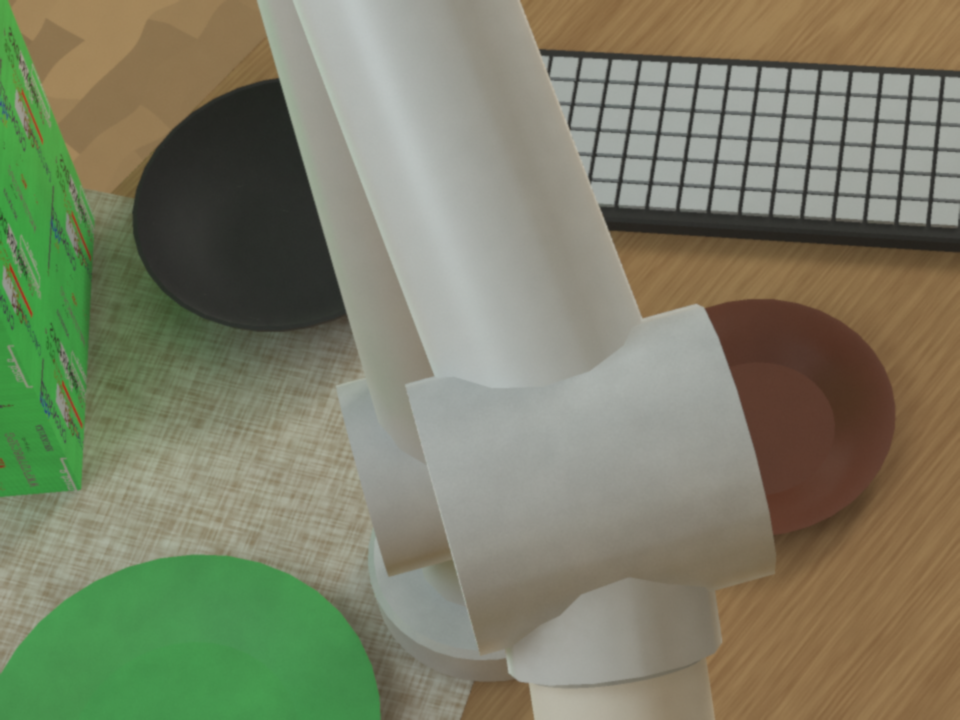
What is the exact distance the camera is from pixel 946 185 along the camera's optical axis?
1831 millimetres

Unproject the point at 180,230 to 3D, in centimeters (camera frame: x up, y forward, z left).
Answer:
(8.1, 188.3, 18.7)

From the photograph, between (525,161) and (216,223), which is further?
(216,223)

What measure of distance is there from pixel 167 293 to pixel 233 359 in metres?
0.059

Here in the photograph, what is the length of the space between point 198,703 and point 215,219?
1.101ft

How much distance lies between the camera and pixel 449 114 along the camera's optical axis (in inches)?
44.22

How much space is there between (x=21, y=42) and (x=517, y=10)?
0.670 metres

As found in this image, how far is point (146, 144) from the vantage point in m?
2.726

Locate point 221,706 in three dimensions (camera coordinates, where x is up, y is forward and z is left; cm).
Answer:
(-19.7, 171.5, 14.7)

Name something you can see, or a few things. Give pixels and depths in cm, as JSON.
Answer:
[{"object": "keyboard", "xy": [766, 147], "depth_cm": 186.3}]

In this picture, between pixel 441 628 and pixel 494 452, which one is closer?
pixel 494 452

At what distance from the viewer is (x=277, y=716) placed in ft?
5.601

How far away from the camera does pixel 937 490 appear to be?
5.705ft

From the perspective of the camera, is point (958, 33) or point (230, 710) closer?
point (230, 710)

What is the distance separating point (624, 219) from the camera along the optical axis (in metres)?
1.851

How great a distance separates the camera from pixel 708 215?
72.61 inches

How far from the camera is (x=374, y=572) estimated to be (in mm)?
1715

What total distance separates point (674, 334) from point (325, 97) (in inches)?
11.80
